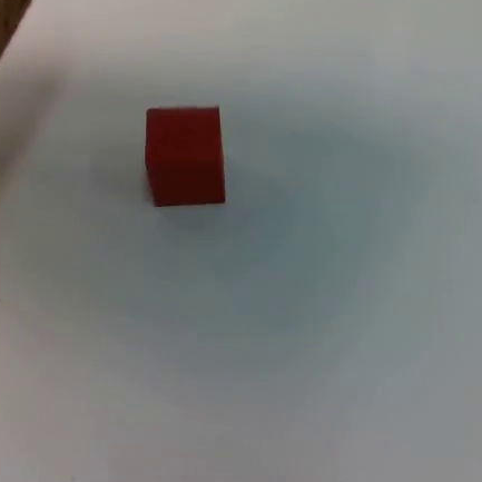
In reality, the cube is 49 millimetres wide.
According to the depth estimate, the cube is 436 millimetres from the camera.
